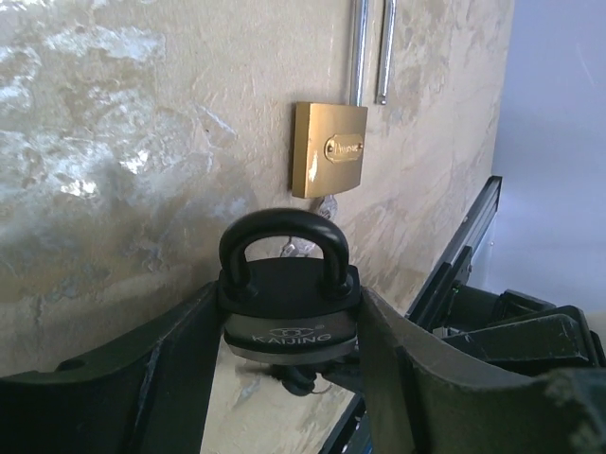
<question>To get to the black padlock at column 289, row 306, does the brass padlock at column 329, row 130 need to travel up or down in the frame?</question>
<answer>down</answer>
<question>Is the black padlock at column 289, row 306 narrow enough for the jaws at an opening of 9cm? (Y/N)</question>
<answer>Y</answer>
